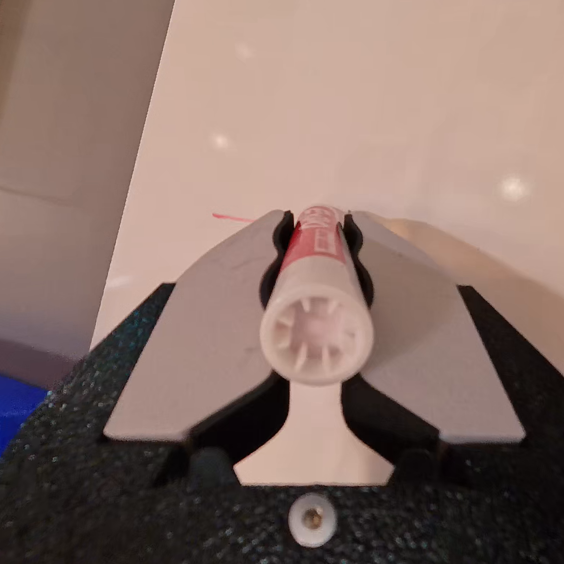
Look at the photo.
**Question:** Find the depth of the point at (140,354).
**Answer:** 0.080 metres.

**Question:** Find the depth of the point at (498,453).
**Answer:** 0.060 metres.

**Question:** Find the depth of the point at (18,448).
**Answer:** 0.067 metres.

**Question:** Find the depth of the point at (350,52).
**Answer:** 0.172 metres.

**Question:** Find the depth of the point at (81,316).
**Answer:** 0.254 metres.

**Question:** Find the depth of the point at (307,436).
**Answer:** 0.176 metres.

